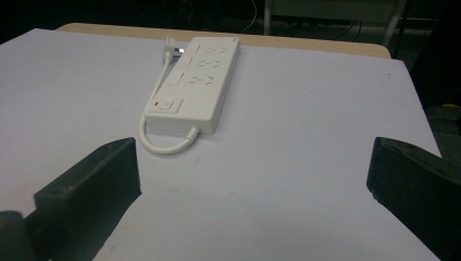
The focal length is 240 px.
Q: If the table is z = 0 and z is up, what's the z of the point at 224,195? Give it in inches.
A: It's 0in up.
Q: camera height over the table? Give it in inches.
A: The camera is at 8in.
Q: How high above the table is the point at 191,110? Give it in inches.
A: It's 1in up.
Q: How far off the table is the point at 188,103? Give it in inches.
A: Its height is 1in.
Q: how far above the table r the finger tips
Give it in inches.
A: The tips are 5in up.
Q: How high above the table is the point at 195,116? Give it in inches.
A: Its height is 1in.
